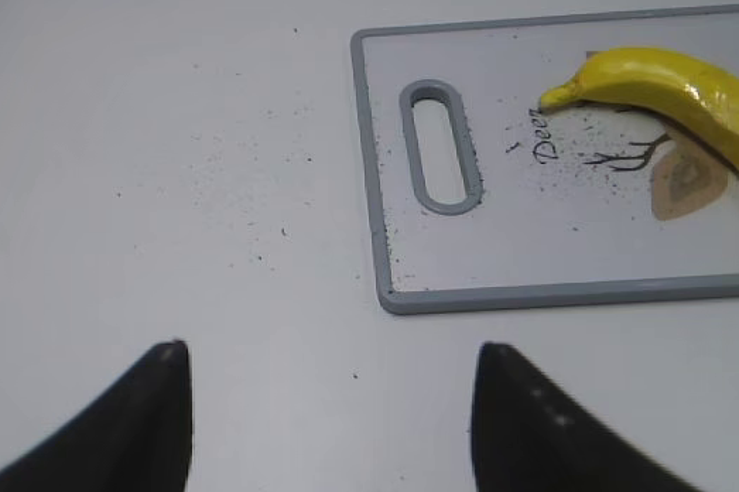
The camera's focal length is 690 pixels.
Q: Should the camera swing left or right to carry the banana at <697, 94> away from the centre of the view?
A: left
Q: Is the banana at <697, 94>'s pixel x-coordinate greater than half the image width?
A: yes
